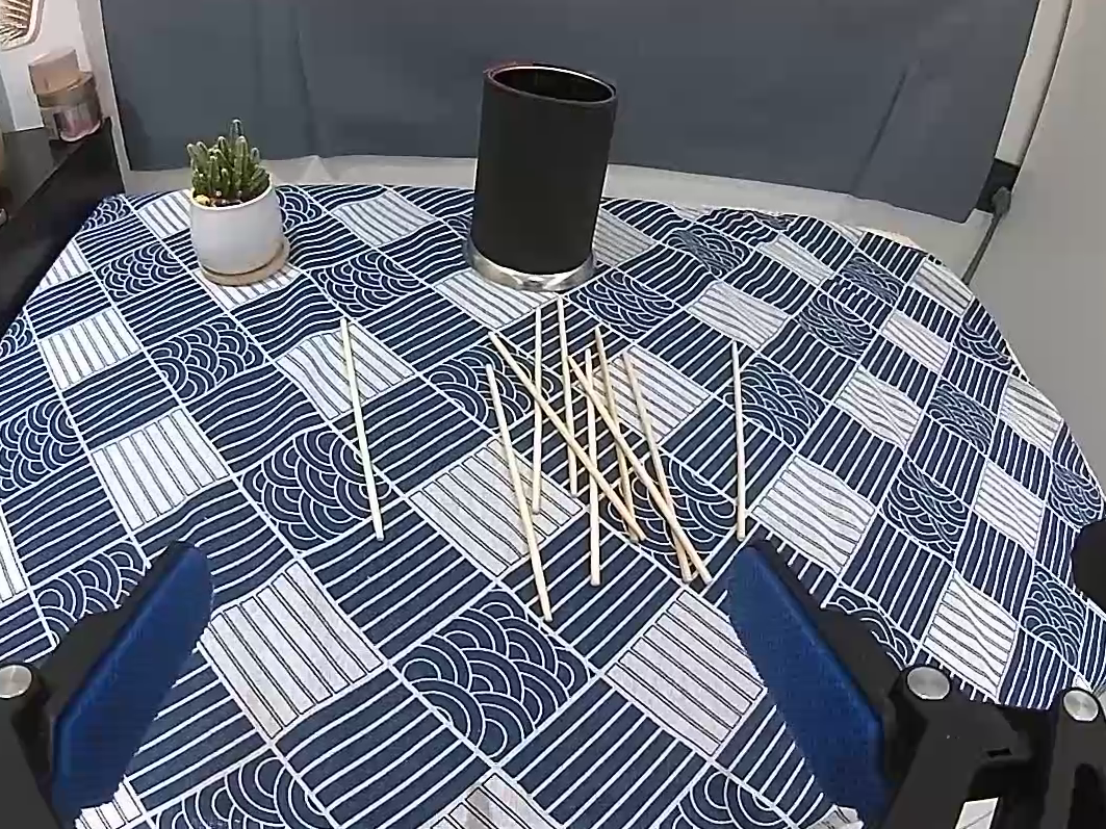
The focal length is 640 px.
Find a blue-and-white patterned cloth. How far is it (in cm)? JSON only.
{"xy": [373, 716], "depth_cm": 26.8}
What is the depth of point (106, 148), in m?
0.627
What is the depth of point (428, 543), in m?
0.345
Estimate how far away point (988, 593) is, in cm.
31.5
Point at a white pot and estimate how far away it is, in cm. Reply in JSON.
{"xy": [239, 236], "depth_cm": 47.7}
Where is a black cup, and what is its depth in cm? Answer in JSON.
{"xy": [546, 120], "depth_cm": 43.6}
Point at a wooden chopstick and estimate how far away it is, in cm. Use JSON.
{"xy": [511, 462], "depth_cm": 38.6}
